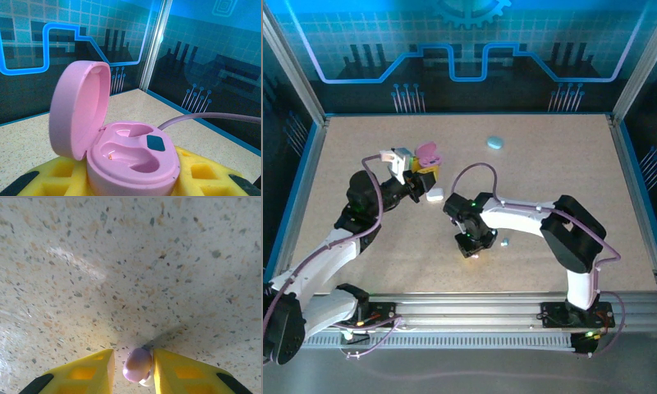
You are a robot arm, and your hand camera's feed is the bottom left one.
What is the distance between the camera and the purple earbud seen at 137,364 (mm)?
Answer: 90 mm
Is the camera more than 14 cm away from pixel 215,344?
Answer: no
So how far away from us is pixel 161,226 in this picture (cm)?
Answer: 6.6 cm
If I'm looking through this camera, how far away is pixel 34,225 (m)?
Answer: 0.074 m
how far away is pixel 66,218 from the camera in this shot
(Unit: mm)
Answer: 70 mm
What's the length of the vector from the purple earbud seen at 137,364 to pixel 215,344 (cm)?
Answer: 4.5 cm
